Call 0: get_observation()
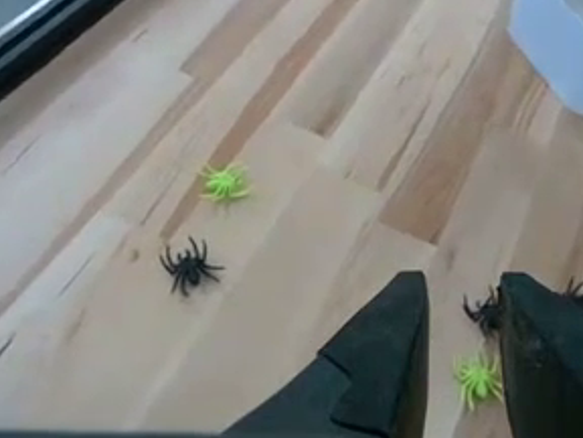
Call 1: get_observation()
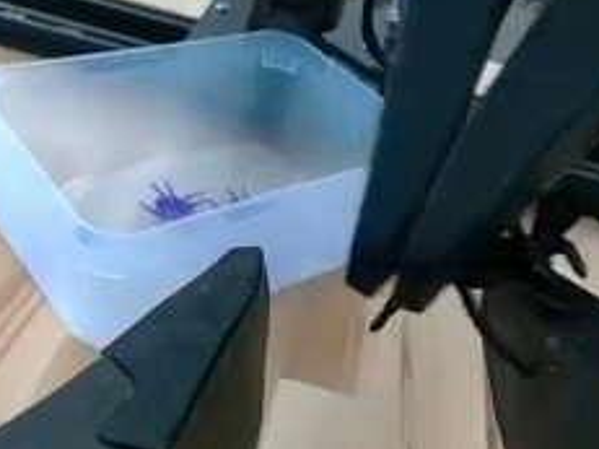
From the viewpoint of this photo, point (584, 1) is 9.0 centimeters away.
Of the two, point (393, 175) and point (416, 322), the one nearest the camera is point (393, 175).
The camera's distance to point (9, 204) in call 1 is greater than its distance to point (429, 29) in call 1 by 27.1 centimeters.
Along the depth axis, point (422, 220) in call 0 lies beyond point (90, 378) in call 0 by 6.3 centimeters.
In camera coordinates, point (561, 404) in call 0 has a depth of 7.1 centimeters.
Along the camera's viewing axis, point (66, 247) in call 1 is 32.0 centimeters out.
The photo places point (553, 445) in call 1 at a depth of 8.5 centimeters.
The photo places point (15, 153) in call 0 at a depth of 40.8 centimeters.
